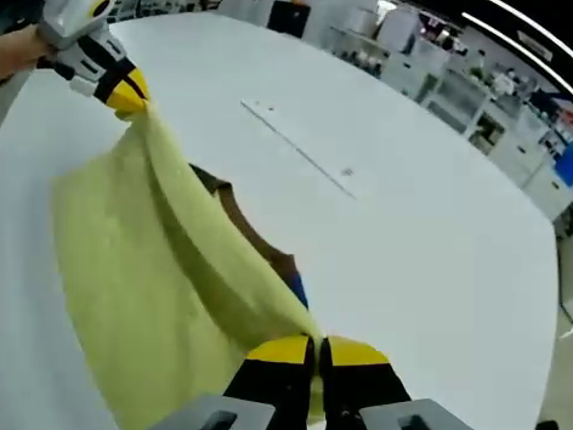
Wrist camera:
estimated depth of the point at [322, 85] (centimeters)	60
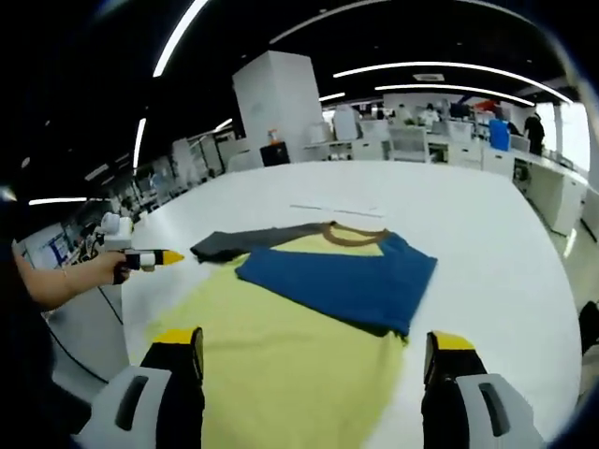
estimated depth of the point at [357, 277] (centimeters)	27
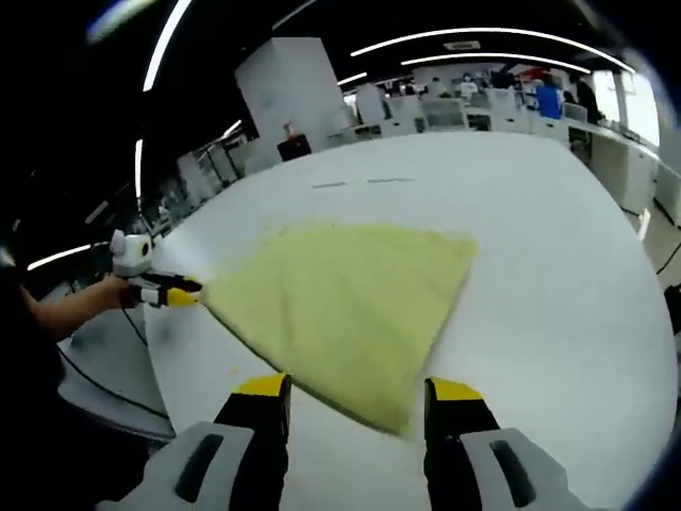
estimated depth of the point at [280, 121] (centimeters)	251
